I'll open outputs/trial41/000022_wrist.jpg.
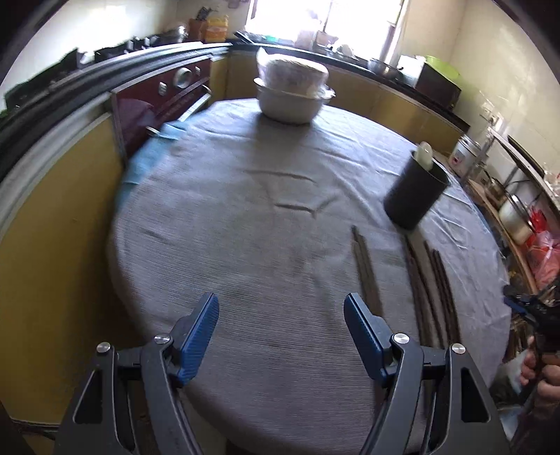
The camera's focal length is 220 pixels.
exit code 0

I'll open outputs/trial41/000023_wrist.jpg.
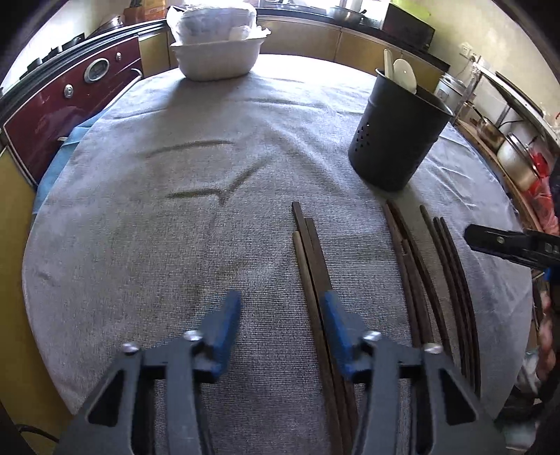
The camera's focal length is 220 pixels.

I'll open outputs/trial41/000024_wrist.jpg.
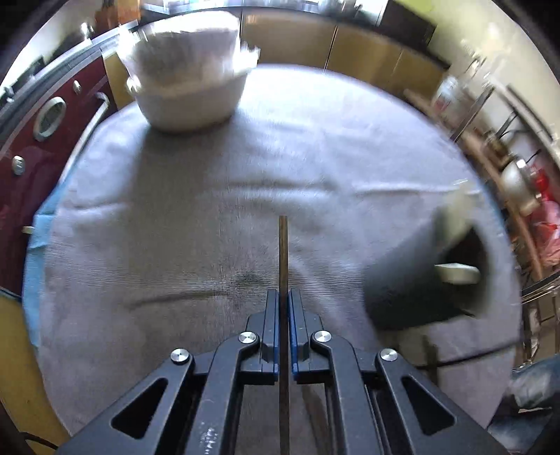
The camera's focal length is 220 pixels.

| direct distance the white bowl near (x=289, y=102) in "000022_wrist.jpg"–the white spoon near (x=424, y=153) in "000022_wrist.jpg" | 292 millimeters. |
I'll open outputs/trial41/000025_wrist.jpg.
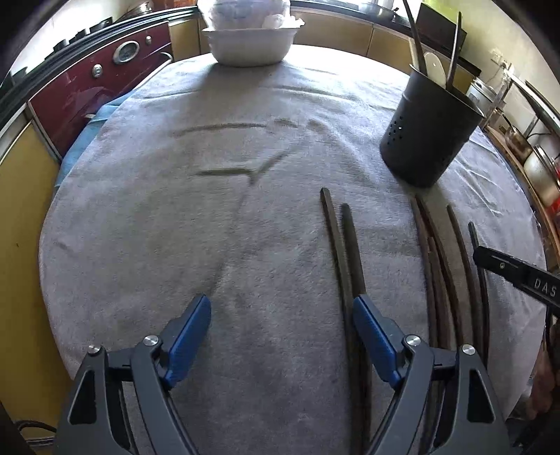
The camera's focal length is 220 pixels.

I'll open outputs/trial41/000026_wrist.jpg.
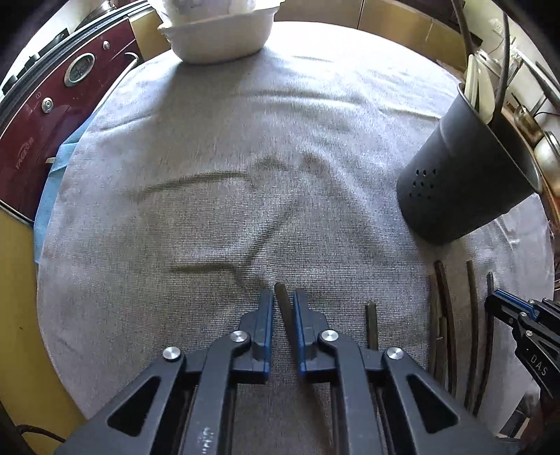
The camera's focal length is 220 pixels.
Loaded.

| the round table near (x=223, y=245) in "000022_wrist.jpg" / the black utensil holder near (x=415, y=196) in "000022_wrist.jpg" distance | 264 millimeters. |
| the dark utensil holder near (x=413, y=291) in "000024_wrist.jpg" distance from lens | 123 millimeters. |
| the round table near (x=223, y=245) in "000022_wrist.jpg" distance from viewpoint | 223 millimeters. |
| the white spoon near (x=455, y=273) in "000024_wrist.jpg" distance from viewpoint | 85 millimeters. |
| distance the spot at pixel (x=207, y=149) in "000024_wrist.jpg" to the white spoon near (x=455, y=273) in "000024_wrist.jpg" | 276 millimeters. |
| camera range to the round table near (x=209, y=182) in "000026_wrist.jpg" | 155 millimeters. |
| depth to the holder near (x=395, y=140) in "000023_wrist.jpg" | 148 millimeters. |
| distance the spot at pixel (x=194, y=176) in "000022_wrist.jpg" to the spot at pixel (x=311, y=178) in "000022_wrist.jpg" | 177 millimeters. |
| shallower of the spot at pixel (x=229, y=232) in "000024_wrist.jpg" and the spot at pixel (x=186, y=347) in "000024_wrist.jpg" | The spot at pixel (x=186, y=347) in "000024_wrist.jpg". |
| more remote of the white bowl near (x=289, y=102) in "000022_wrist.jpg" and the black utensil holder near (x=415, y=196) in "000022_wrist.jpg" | The white bowl. |
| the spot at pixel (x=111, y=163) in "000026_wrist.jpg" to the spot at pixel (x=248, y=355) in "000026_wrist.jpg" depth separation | 94 millimeters. |
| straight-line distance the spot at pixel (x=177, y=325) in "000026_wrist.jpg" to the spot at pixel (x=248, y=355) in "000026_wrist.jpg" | 77 millimeters. |
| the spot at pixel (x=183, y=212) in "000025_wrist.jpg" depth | 148 millimeters. |
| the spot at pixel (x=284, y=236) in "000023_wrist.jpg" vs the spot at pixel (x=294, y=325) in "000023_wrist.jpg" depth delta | 30 millimeters. |
